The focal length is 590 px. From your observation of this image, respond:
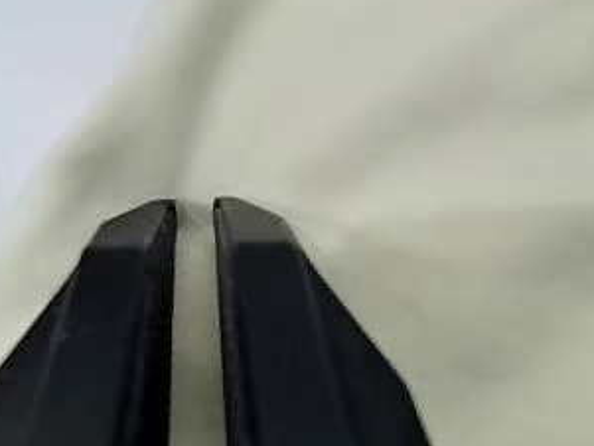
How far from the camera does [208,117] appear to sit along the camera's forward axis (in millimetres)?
113

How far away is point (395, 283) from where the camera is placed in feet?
0.32

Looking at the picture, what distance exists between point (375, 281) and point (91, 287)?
4.7 cm

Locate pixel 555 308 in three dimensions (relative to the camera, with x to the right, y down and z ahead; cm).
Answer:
(3.8, 1.3, 9.3)

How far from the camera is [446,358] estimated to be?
92 mm

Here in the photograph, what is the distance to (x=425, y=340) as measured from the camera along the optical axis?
94 mm

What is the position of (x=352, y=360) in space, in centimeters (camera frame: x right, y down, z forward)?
(0.6, 1.5, 6.5)

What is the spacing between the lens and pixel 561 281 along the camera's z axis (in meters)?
0.09

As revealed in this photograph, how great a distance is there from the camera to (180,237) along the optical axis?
0.311ft

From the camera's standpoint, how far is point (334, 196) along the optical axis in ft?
0.34

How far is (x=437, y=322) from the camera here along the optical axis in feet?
0.31

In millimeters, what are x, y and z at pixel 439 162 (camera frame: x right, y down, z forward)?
(24, -10, 103)

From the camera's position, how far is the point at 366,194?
102mm
